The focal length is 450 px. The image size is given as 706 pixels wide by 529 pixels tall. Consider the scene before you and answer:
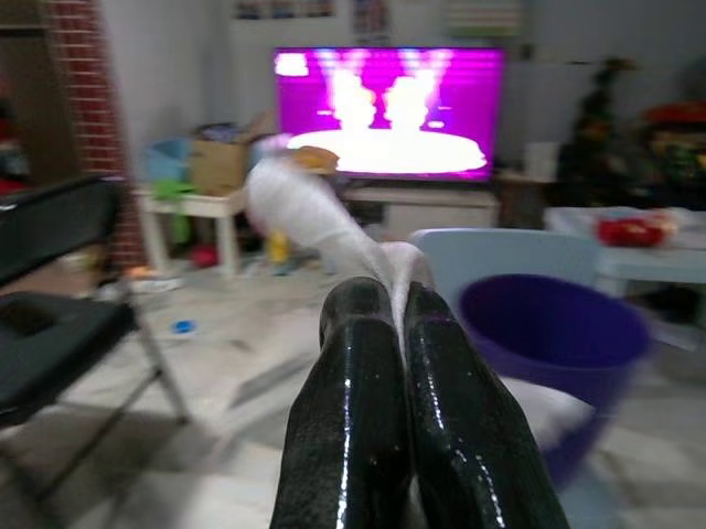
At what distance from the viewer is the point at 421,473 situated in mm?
60

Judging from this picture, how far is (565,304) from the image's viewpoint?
0.803 metres

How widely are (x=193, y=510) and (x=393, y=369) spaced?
111.9cm

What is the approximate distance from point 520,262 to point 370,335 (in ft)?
2.840

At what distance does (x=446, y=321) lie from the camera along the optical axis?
0.076 meters

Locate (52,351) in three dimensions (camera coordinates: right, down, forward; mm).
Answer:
(-604, 178, 894)

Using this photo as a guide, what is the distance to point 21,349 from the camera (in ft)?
2.930

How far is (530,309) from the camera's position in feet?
2.696

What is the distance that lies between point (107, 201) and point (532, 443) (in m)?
1.048

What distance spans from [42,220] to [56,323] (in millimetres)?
276

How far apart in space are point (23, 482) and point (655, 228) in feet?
5.000

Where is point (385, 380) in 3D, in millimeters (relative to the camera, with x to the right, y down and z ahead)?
(4, 17, 64)

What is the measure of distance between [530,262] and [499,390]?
2.851 ft

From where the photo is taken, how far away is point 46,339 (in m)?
0.921

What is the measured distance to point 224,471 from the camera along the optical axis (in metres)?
1.087

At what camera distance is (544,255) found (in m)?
0.870

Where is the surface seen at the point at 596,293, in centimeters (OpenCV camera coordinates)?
(41.5, 5.5, 77.7)

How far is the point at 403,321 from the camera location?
8.2 centimetres
